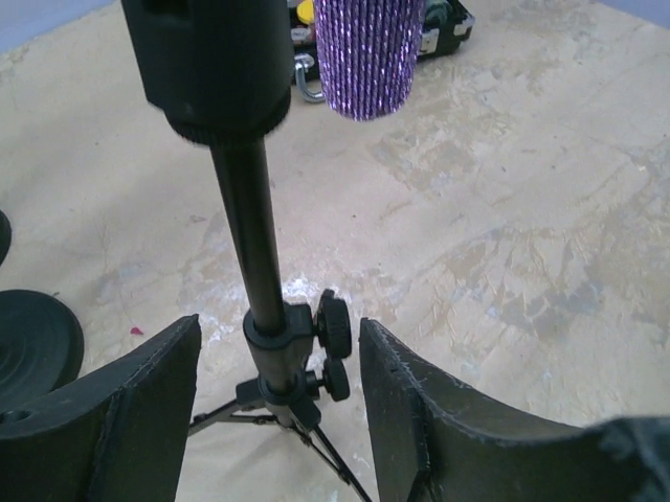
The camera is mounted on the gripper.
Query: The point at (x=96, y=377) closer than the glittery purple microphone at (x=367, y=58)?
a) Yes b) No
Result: a
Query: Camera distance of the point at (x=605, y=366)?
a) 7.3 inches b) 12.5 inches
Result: b
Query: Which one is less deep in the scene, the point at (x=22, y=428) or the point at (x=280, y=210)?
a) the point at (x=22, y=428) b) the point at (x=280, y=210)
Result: a
